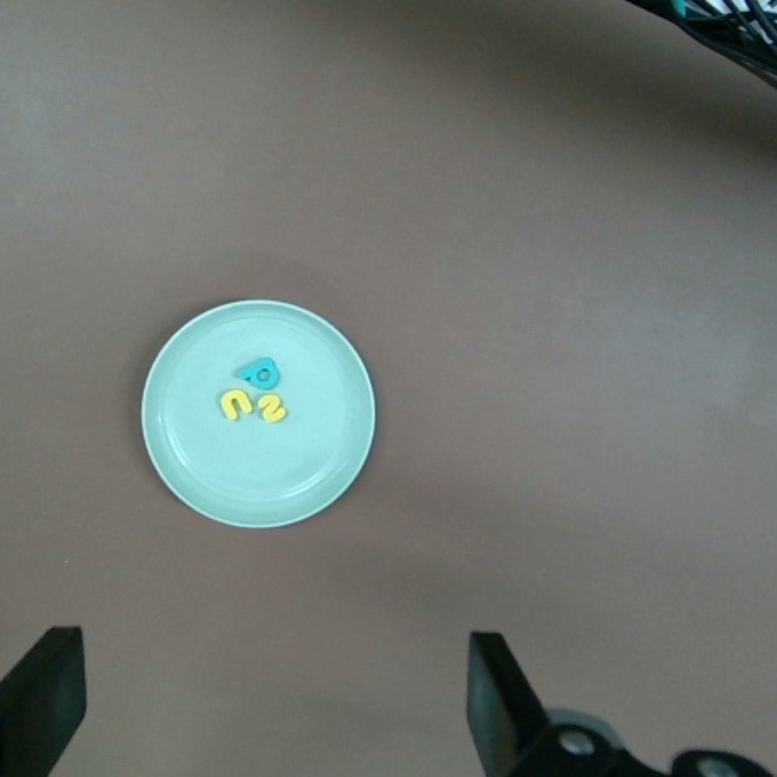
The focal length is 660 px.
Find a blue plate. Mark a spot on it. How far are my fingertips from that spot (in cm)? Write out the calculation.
Where the fingertips would meet: pixel (282, 646), depth ≈ 16.4 cm
Blue plate: pixel (271, 465), depth ≈ 58.6 cm
Forward = object depth - fingertip depth = 58.6 - 16.4 = 42.2 cm
Right of the fingertips ≈ -3.8 cm
Down from the fingertips ≈ -0.9 cm
Distance = sqrt(forward^2 + right^2 + down^2) = sqrt(42.2^2 + (-3.8)^2 + (-0.9)^2) = 42.4 cm
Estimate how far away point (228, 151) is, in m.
0.539
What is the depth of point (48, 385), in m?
0.562
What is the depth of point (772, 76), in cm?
56.3
